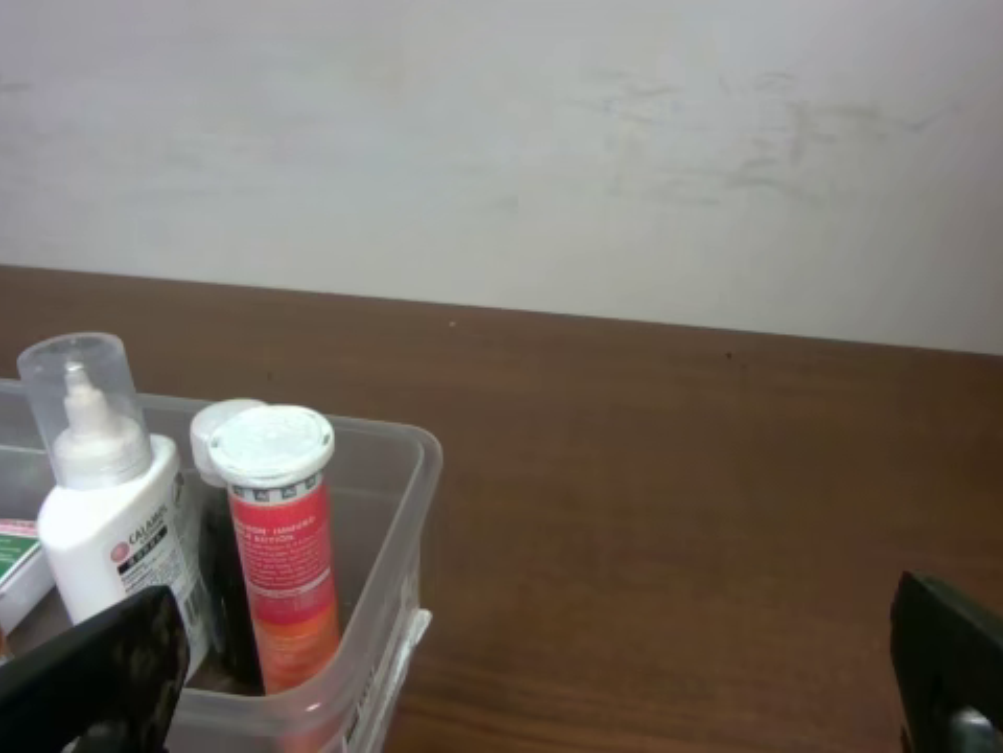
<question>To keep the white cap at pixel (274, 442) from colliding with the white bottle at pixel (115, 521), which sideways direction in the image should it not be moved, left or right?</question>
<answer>left</answer>
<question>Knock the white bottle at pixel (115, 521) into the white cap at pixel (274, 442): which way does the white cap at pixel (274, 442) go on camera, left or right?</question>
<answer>right</answer>
